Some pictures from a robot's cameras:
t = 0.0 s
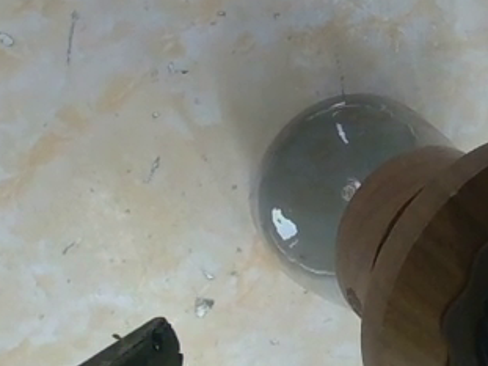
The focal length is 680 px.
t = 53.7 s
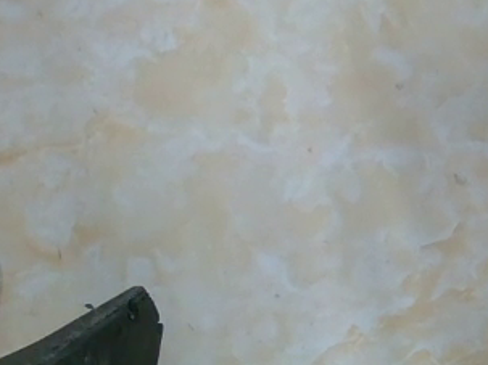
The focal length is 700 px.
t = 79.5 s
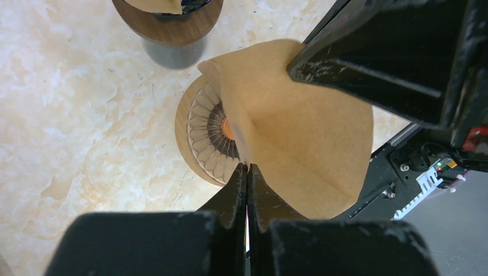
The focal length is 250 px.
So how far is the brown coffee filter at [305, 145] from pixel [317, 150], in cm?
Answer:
0.9 centimetres
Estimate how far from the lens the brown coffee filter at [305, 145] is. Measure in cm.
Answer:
16.9 centimetres
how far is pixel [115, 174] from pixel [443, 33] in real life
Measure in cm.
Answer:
37.8 centimetres
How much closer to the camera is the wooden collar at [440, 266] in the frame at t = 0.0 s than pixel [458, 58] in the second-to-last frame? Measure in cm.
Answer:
23.6 centimetres
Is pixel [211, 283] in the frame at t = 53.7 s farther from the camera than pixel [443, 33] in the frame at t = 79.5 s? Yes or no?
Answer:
yes
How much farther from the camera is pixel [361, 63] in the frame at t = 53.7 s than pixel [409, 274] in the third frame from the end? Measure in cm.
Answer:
23.6 centimetres
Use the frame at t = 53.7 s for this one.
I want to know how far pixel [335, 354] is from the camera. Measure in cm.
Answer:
34.3 centimetres
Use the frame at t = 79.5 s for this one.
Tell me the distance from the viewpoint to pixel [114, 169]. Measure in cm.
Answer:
34.9 centimetres
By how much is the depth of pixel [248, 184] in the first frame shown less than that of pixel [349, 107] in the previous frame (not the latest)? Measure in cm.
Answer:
9.0 centimetres
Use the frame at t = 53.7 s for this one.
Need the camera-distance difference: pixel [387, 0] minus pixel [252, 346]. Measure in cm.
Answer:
5.8 centimetres
